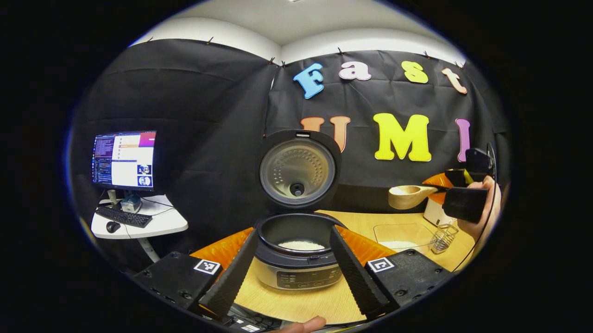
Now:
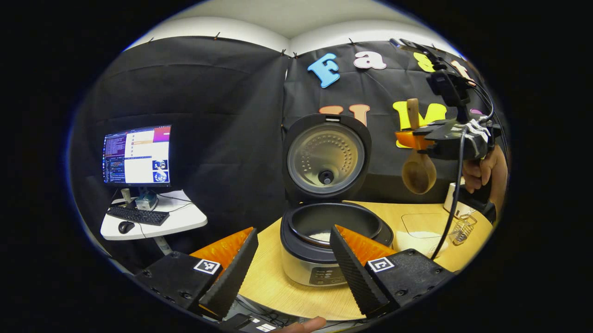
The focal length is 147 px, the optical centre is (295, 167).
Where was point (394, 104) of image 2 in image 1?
[375, 116]
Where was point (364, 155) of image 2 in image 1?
[335, 169]
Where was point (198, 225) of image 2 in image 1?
[180, 229]
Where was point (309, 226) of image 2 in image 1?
[278, 235]
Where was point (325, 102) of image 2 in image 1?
[307, 113]
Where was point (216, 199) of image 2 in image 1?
[197, 205]
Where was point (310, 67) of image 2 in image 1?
[296, 77]
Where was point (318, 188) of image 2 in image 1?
[290, 199]
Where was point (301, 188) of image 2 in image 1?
[273, 199]
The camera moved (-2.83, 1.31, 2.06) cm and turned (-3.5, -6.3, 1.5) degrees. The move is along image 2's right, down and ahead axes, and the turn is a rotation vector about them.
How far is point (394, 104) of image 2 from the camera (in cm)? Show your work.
Match in image 1: (375, 116)
Lens distortion: too large to triangulate
Depth by eye ~ 57.3 cm
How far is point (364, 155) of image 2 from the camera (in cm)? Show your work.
Match in image 1: (335, 169)
Lens distortion: too large to triangulate
Depth by eye ~ 32.7 cm
